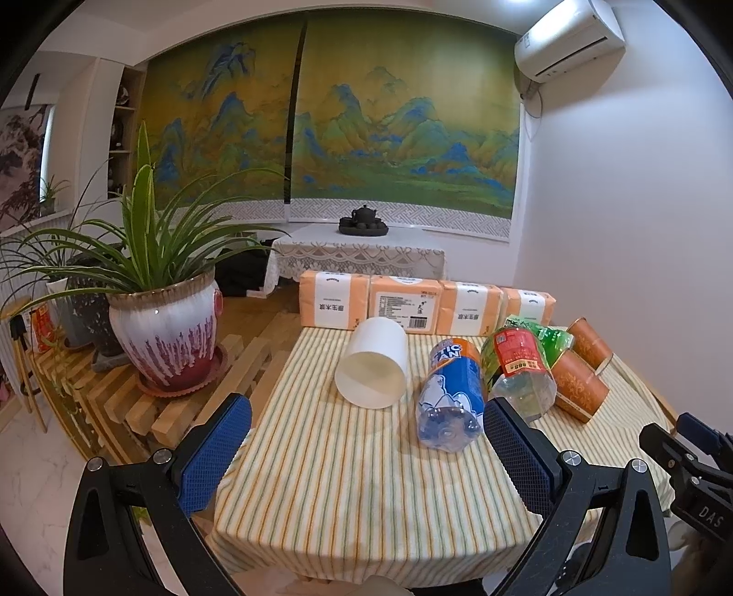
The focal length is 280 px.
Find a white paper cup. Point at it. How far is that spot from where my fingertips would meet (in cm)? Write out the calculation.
Where the fingertips would meet: pixel (367, 386), depth ≈ 13.1 cm
White paper cup: pixel (372, 369), depth ≈ 28.4 cm
Forward = object depth − fingertip depth = 28.4 − 13.1 = 15.3 cm
Right of the fingertips ≈ 0.5 cm
Down from the fingertips ≈ 2.4 cm
Total distance = √(forward² + right² + down²) = √(15.3² + 0.5² + 2.4²) = 15.5 cm
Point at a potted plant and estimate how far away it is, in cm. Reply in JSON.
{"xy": [165, 330], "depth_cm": 24.8}
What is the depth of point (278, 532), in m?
0.157
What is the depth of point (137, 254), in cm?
22.7
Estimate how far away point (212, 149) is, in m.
1.514
